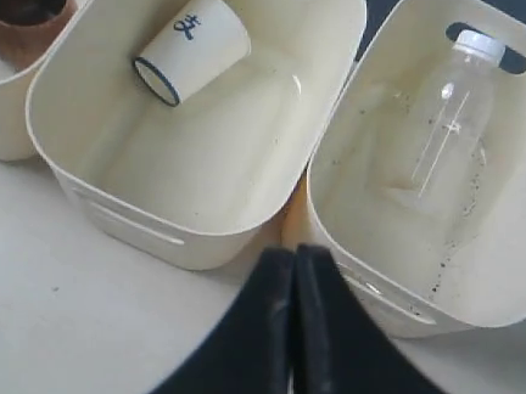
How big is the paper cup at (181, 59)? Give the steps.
Real size: about 9.9 cm
Opposite edges: (150, 88), (235, 13)
Size in the image = sqrt((235 - 150)^2 + (88 - 13)^2) = 113 px
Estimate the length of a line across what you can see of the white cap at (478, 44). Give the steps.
Real size: about 4.0 cm
Opposite edges: (457, 36), (503, 55)
Size in the image = sqrt((503 - 457)^2 + (55 - 36)^2) = 50 px
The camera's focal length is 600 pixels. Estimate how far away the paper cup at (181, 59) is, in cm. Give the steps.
Depth = focal length * real size / size in the image = 600 * 9.9 / 113 = 52.6 cm
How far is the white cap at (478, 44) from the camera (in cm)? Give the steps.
Depth = focal length * real size / size in the image = 600 * 4.0 / 50 = 48.0 cm
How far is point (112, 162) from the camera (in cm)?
51.2
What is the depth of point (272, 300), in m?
0.09
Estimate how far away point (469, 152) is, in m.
0.52
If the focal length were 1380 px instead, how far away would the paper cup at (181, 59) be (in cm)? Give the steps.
Depth = focal length * real size / size in the image = 1380 * 9.9 / 113 = 120.9 cm
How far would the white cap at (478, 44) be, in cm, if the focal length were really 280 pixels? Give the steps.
Depth = focal length * real size / size in the image = 280 * 4.0 / 50 = 22.4 cm
